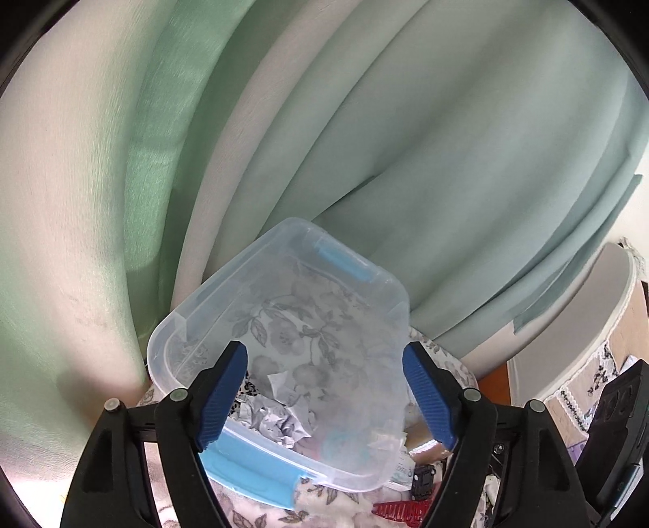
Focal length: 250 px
Q: The spot at pixel (421, 307) — depth?
A. 46.9 cm
B. 15.3 cm
C. 22.2 cm
D. 32.3 cm
A: A
Q: Estimate the distance from the camera to the spot at pixel (164, 106).
A. 10.5 cm
B. 6.6 cm
C. 16.6 cm
D. 26.2 cm
A: C
Q: So is the spot at pixel (412, 273) further from the camera than 33 cm, would you say?
A. No
B. Yes
A: B
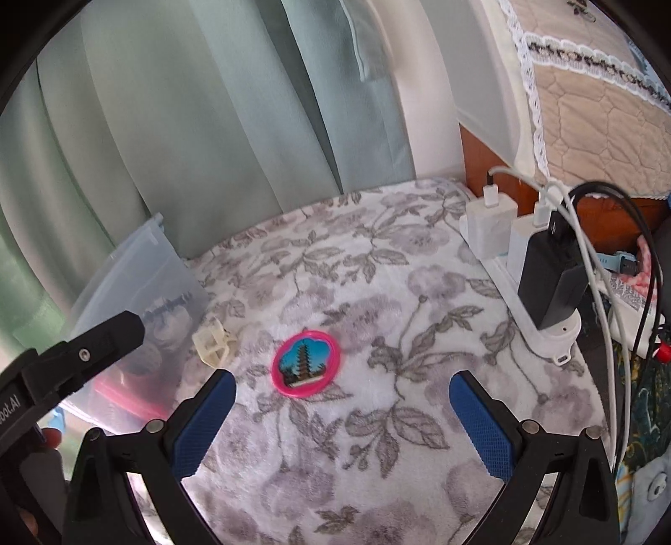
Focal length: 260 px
Q: The spot at pixel (402, 203) — depth?
A. 37.7 cm
B. 14.4 cm
C. 23.3 cm
A: A
Q: Estimate the distance from the camera to the spot at pixel (483, 222).
A. 18.6 cm
B. 9.1 cm
A: A
Q: So is the spot at pixel (435, 137) further from the camera than 28 cm, would you say?
A. Yes
B. No
A: A
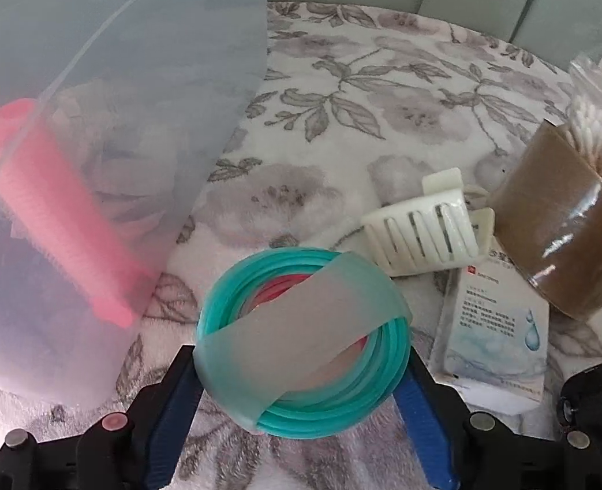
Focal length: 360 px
Q: The spot at pixel (216, 485) — depth?
A. 27.0 cm
B. 6.1 cm
C. 10.0 cm
D. 16.5 cm
A: C
Q: Estimate the distance from the camera to the spot at pixel (546, 37).
A. 26.6 cm
B. 16.2 cm
A: A
Q: So is the spot at pixel (376, 469) further from the camera than 14 cm, would you say?
A. No
B. Yes
A: A
